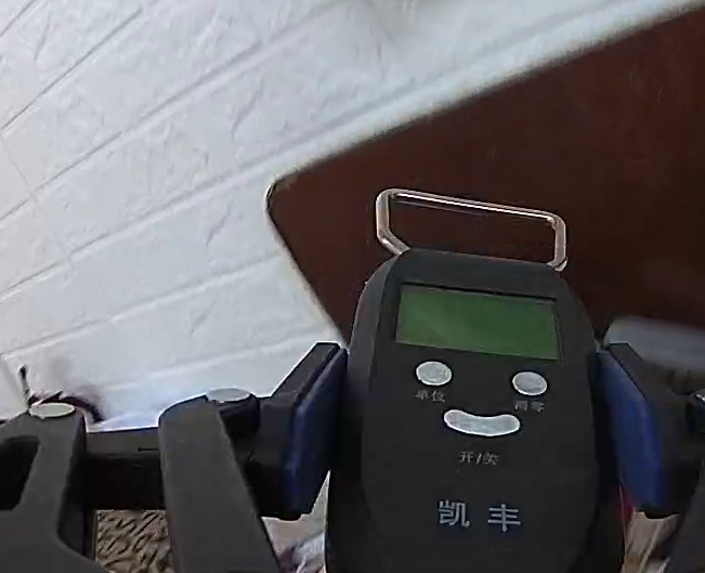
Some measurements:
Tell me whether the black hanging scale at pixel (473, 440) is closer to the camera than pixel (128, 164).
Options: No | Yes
Yes
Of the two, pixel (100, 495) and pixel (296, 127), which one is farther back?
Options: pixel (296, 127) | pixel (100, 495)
pixel (296, 127)
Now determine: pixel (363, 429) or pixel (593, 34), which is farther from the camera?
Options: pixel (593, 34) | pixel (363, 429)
pixel (593, 34)
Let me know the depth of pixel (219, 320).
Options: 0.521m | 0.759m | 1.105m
0.759m
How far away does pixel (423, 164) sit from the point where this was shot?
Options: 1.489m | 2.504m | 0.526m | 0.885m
0.526m
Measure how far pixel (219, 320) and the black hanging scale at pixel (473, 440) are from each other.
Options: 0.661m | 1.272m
0.661m
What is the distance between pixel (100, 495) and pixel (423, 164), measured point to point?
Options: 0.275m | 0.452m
0.452m
